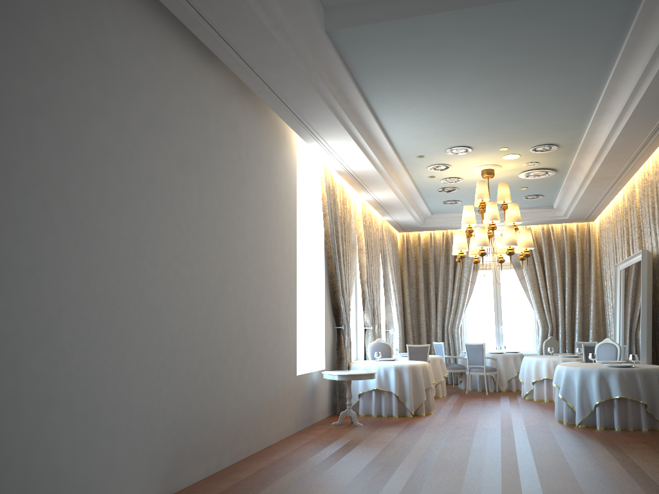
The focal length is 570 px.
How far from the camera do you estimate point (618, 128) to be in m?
7.86

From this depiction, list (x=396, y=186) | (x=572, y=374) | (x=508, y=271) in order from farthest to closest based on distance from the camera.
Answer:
(x=508, y=271), (x=396, y=186), (x=572, y=374)

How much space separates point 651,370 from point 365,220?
19.8ft

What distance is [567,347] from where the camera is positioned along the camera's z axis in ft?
46.1

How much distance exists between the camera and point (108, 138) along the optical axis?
429 centimetres

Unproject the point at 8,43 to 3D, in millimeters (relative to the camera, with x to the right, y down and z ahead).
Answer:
(-1934, -1228, 3440)

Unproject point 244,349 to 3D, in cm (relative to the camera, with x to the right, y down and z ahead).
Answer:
(-95, 115, 639)

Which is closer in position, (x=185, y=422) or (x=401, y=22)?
(x=185, y=422)

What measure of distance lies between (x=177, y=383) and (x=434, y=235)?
37.6 feet

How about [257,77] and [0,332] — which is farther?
[257,77]

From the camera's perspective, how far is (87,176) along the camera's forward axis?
13.3 feet

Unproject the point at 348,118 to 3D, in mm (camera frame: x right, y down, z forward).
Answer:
(247, -1678, 7422)

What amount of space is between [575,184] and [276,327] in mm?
7259

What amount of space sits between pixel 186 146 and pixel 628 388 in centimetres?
668

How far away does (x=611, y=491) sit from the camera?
486cm

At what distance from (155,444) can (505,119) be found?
6200mm

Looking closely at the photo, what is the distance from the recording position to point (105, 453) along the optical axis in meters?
4.09

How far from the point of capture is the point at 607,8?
529cm

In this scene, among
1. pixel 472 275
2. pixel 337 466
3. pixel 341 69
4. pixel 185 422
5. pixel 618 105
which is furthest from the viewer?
pixel 472 275

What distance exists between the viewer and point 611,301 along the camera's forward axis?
43.0ft

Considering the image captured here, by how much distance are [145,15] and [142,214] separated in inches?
67.4

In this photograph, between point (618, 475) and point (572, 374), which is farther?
point (572, 374)

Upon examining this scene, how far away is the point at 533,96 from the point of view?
23.9ft
